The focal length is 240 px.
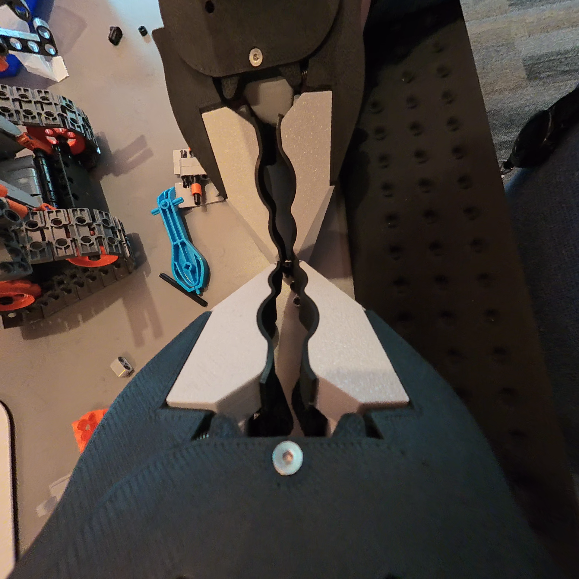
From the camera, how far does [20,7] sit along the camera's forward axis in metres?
0.138

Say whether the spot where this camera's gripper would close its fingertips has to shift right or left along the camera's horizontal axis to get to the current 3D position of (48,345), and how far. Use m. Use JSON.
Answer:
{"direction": "left", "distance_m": 0.203}

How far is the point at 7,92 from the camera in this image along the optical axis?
180 mm

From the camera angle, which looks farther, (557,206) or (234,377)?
(557,206)

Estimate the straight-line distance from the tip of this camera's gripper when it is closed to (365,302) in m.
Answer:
0.055

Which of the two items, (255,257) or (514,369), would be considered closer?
(514,369)

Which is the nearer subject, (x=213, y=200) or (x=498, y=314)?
(x=498, y=314)

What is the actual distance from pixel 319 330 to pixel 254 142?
10.0cm

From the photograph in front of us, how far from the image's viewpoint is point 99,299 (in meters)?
0.205

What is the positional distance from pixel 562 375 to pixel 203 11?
0.836 feet

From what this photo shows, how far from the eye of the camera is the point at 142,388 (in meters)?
0.067

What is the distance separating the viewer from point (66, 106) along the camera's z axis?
199mm

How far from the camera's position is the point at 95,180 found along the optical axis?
0.741 feet

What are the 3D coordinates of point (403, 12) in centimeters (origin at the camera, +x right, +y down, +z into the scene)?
(8.6, -20.8, 18.3)

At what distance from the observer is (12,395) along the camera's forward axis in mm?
201

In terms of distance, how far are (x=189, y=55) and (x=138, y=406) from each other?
13.8cm

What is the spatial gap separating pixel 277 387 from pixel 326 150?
0.149 m

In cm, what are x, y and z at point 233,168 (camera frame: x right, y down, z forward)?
(-3.0, -6.5, 12.9)

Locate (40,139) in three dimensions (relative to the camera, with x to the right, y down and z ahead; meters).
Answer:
(-0.206, -0.124, 0.201)

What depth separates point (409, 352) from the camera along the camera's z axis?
0.078 meters

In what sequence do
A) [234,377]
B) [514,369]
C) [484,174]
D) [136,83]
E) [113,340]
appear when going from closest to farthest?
[234,377]
[514,369]
[484,174]
[113,340]
[136,83]

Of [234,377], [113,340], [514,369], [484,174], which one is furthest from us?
[113,340]

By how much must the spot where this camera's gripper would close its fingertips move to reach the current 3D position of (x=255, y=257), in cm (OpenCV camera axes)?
(-2.7, -1.0, 3.9)

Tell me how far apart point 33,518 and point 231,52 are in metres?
0.328

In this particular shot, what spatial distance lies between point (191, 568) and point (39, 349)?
258mm

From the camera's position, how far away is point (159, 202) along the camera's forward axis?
0.194 metres

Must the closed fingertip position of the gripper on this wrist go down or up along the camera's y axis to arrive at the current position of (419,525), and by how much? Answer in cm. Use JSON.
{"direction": "down", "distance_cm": 5.5}
